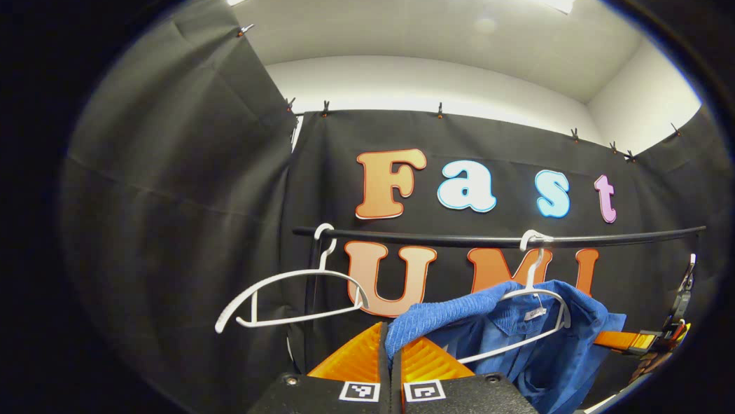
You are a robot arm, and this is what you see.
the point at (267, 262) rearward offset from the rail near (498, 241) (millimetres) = 488
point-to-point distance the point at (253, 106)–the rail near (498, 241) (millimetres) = 851
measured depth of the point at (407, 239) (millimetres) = 321
